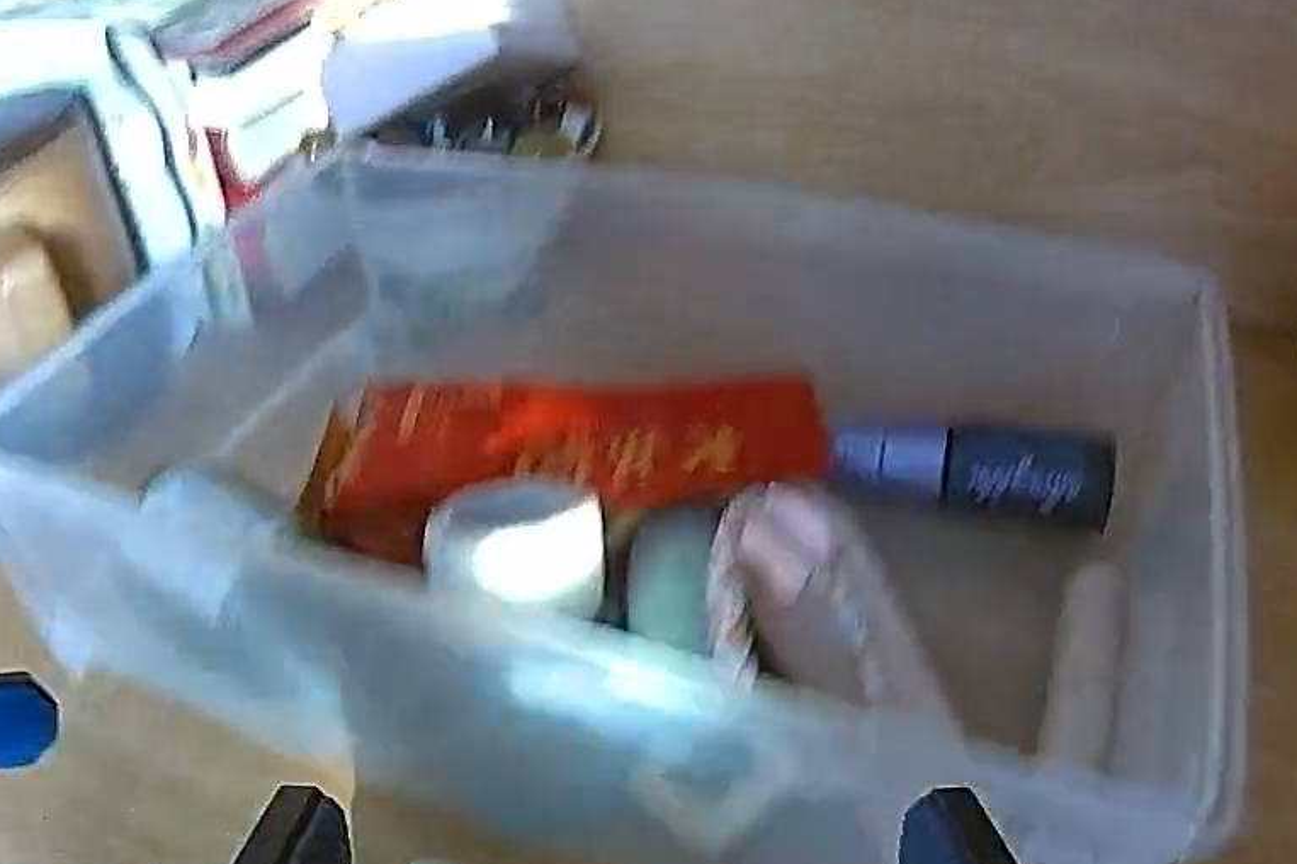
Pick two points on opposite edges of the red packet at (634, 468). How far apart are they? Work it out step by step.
Real size ~ 12.8 cm
Edge pixels: (311, 474), (824, 465)
Size in pixels = sqrt((824 - 311)**2 + (474 - 465)**2) = 513 px
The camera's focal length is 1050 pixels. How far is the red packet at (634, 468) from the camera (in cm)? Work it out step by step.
Distance = focal length * real size / size in pixels = 1050 * 12.8 / 513 = 26.2 cm
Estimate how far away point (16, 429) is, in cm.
21.6
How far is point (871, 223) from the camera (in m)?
0.248
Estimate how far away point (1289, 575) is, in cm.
24.7
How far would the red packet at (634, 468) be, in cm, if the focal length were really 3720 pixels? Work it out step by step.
Distance = focal length * real size / size in pixels = 3720 * 12.8 / 513 = 92.8 cm
